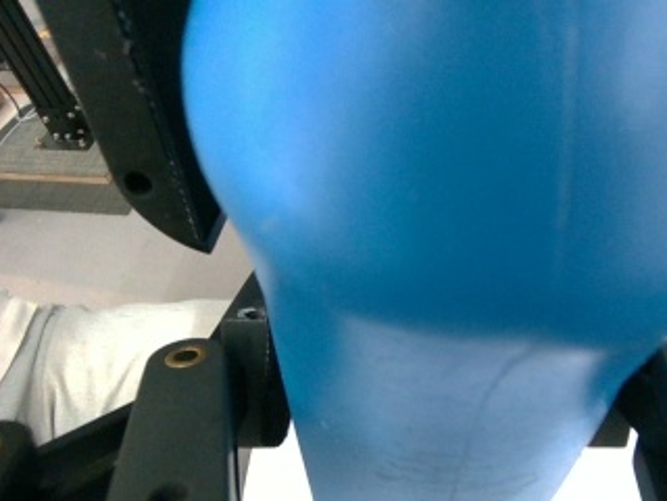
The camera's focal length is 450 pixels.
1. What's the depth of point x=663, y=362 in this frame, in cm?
6.6 cm
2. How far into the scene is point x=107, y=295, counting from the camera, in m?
1.118 m
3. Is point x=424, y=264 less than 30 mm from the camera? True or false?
False
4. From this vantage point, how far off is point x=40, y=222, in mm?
1286 mm
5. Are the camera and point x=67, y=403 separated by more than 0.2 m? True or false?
True
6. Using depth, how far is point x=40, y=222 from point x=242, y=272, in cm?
60.4 cm
